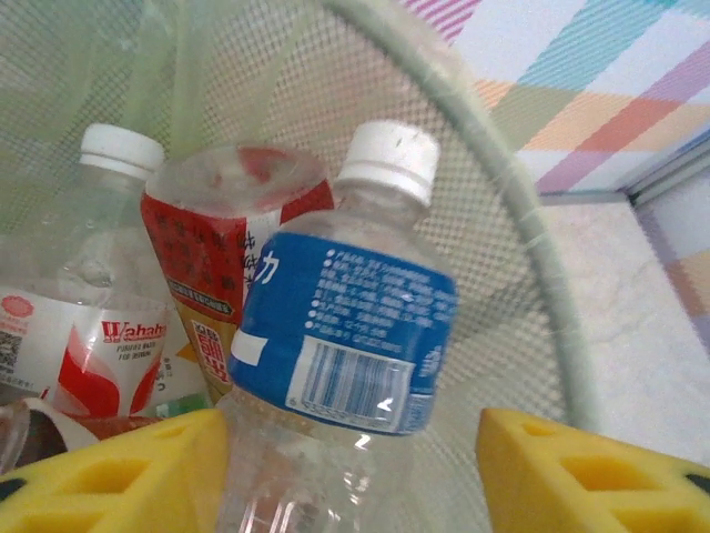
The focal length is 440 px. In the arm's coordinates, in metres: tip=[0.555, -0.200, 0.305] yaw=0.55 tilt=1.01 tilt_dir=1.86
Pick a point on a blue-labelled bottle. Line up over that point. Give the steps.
Blue-labelled bottle: pixel (344, 333)
Spot straight below the gripper: (318, 445)
Offset right in the image ~ 0.000 m
Offset up in the image ~ 0.025 m
Image right, in the arm's axes = (cos(yaw), sin(yaw)) = (cos(0.55), sin(0.55)) = (0.853, 0.523)
Image up, in the arm's axes = (-sin(yaw), cos(yaw)) = (-0.523, 0.853)
Move = offset right * image right + offset up * image up = 0.000 * (0.853, 0.523) + 0.025 * (-0.523, 0.853) = (-0.013, 0.021) m
Goal = tip + move = (0.555, -0.200) + (-0.013, 0.021) = (0.542, -0.179) m
Length of the move = sqrt((-0.013)**2 + 0.021**2) = 0.025 m
Lined up before moving (within 0.02 m)? 0.025 >= 0.02, so no
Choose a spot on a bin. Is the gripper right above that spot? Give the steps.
Bin: pixel (533, 244)
Spot straight below the gripper: (318, 445)
Offset right in the image ~ 0.056 m
Offset up in the image ~ 0.056 m
Image right, in the arm's axes = (cos(yaw), sin(yaw)) = (cos(0.55), sin(0.55)) = (0.853, 0.523)
Image up, in the arm's axes = (-sin(yaw), cos(yaw)) = (-0.523, 0.853)
Move = offset right * image right + offset up * image up = 0.056 * (0.853, 0.523) + 0.056 * (-0.523, 0.853) = (0.018, 0.077) m
Goal = tip + move = (0.555, -0.200) + (0.018, 0.077) = (0.573, -0.123) m
Length of the move = sqrt(0.018**2 + 0.077**2) = 0.079 m
Lined up (within 0.02 m)? 0.079 >= 0.02, so no
